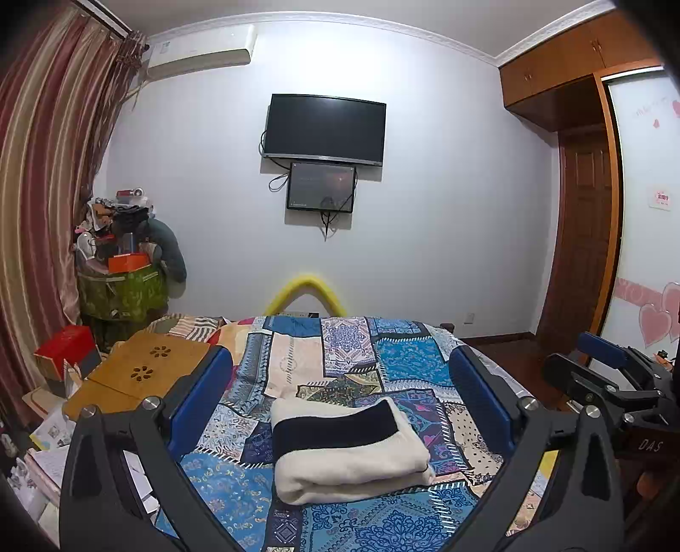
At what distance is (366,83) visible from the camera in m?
1.412

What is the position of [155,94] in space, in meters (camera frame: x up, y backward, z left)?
(1.352, -1.226, 1.390)

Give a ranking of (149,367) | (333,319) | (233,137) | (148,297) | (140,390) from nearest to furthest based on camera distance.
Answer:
(140,390) → (149,367) → (333,319) → (148,297) → (233,137)

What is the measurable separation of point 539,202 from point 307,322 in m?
2.195

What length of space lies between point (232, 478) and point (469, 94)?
240.7 cm

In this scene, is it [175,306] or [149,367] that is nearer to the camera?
[149,367]

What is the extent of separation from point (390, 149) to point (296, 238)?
0.844 meters

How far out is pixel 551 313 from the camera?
175.7 centimetres

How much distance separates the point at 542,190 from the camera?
1.733 m

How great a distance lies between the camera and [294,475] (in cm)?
25.4

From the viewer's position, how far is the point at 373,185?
5.199 ft

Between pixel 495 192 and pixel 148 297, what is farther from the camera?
pixel 495 192

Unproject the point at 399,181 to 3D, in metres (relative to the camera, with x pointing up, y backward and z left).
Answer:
(0.600, -1.596, -0.380)

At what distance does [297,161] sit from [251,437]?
1433 millimetres

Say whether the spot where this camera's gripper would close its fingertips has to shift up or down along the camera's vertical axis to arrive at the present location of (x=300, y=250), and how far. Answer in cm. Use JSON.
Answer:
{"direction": "up", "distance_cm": 18.0}

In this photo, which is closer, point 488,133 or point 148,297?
point 148,297

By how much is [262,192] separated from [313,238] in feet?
1.417

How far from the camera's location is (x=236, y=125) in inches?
54.80

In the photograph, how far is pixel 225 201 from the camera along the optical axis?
59.02 inches

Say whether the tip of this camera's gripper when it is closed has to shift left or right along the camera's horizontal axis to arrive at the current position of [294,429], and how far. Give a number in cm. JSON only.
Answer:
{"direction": "left", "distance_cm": 7.2}

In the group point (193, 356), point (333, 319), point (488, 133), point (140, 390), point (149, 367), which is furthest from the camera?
point (488, 133)

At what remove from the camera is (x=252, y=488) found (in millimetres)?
293

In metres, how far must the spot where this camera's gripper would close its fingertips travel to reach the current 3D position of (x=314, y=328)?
0.815

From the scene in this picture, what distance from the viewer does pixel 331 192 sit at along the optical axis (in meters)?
1.491

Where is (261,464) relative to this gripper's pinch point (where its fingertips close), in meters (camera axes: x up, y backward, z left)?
(-0.298, -0.219, 0.138)

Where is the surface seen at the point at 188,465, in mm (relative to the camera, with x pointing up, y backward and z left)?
(-335, -305, 266)

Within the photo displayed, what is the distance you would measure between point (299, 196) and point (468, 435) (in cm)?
141.3
